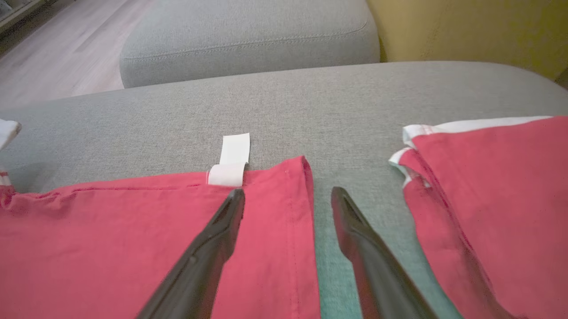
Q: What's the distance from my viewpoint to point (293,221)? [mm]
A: 140 millimeters
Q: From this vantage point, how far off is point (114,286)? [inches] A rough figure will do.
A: 5 inches
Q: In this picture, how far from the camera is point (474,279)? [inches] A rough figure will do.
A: 4 inches
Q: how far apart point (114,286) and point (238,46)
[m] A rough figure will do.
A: 0.41 meters
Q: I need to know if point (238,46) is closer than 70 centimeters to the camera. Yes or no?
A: yes
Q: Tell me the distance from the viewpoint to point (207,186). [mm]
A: 164 millimeters
